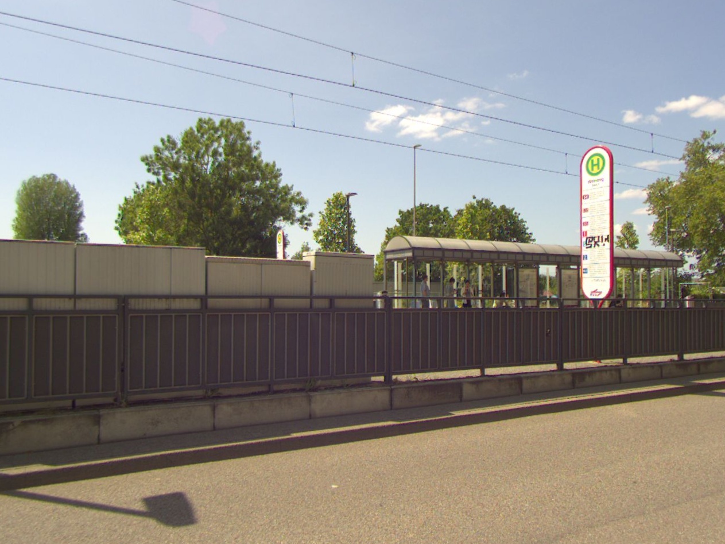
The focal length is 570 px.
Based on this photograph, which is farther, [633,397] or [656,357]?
[656,357]

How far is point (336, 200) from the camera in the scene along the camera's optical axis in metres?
40.6

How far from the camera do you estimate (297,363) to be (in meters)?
5.85

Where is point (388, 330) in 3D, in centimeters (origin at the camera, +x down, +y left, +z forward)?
(64, -29, 640)

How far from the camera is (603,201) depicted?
28.4 ft

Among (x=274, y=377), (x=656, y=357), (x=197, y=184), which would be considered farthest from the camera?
(x=197, y=184)

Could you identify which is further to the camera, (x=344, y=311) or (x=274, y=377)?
(x=344, y=311)

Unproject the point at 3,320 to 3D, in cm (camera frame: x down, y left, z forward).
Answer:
(38, 290, 445)

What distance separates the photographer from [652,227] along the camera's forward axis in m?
63.7

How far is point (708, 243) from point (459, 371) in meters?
60.5

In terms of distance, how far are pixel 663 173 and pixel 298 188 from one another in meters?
40.0

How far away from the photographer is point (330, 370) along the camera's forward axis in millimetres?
6019

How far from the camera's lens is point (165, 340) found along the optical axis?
5.08 meters

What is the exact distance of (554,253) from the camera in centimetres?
2417

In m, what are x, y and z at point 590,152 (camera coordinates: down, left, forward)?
(-1.74, -3.46, 8.78)

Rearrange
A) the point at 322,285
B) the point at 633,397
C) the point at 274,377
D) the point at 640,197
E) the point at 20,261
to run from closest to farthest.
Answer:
the point at 20,261
the point at 274,377
the point at 322,285
the point at 633,397
the point at 640,197

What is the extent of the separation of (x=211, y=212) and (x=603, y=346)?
44148 mm

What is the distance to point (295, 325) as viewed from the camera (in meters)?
5.82

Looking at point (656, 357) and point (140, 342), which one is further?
point (656, 357)

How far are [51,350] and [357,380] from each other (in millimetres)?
3023

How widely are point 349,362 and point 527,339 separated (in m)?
2.72

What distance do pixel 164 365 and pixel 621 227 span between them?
190ft

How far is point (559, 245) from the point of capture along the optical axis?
24608 mm
